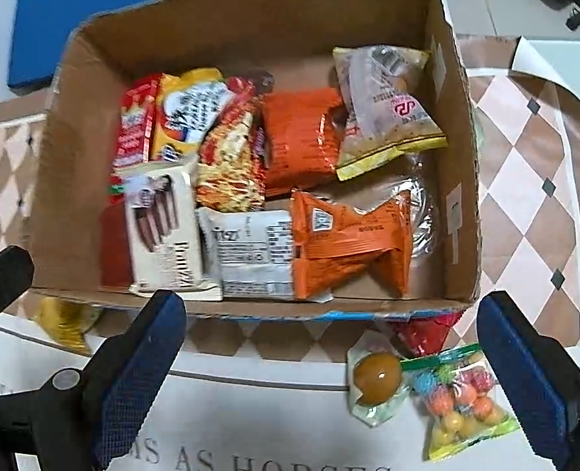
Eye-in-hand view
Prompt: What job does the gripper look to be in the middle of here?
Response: It seems to be sorting packaged snacks into or out of a cardboard box.

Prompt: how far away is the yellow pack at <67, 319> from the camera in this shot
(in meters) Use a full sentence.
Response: The camera is separated from the yellow pack at <67, 319> by 0.353 m.

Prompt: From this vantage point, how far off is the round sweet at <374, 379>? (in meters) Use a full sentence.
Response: Judging by eye, the round sweet at <374, 379> is 0.288 m from the camera.

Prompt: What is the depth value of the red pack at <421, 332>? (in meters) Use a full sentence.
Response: Measured from the camera, the red pack at <421, 332> is 0.292 m away.

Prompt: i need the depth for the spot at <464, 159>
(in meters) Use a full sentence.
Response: The spot at <464, 159> lies at roughly 0.236 m from the camera.

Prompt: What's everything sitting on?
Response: It's all on a printed cloth with a brown and white diamond pattern and some lettering.

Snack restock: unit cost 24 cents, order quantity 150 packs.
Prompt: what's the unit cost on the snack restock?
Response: The unit cost is 24 cents.

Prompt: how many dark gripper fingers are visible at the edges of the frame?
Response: two fingers

